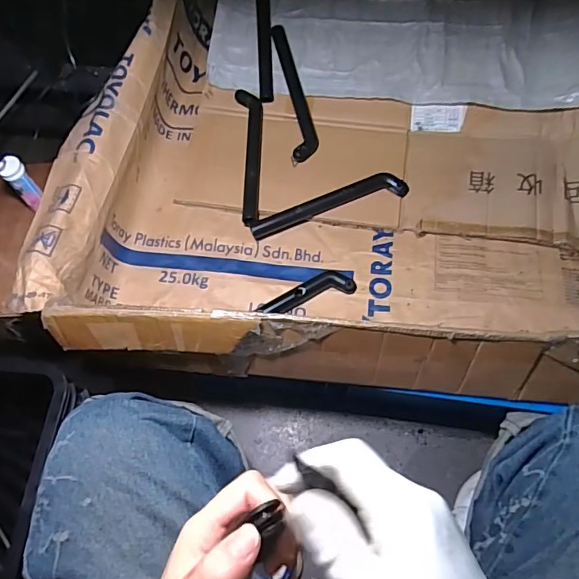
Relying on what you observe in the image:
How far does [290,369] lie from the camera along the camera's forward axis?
2.044 feet

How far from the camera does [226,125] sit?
78.9cm

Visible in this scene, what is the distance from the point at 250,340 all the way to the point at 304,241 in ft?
0.72

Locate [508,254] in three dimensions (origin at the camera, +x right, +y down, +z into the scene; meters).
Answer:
(0.317, -0.051, 0.693)

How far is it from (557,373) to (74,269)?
60.3 centimetres

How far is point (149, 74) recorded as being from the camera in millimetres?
707

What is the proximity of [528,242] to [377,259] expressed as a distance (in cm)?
21.7

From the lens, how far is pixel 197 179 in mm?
772

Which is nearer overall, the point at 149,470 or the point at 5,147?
the point at 149,470

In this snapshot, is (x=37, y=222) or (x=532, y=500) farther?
(x=37, y=222)

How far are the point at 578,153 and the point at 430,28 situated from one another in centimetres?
30.4

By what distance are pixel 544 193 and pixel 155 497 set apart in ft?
2.15

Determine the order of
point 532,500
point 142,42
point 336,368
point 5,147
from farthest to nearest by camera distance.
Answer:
point 5,147 > point 142,42 > point 336,368 > point 532,500

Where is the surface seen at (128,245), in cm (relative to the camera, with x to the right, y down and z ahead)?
(-24.3, -6.7, 72.4)

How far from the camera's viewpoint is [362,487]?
0.762 ft

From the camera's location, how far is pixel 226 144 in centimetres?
78.2

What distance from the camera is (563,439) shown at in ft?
1.41

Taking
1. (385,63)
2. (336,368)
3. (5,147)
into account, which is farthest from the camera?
(5,147)

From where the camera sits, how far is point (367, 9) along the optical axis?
2.583ft

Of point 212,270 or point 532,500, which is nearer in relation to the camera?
point 532,500

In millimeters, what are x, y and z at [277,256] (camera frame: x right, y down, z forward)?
(-17, -50, 718)

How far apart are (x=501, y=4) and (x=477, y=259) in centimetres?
40.6

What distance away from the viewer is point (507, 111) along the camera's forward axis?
2.370 ft
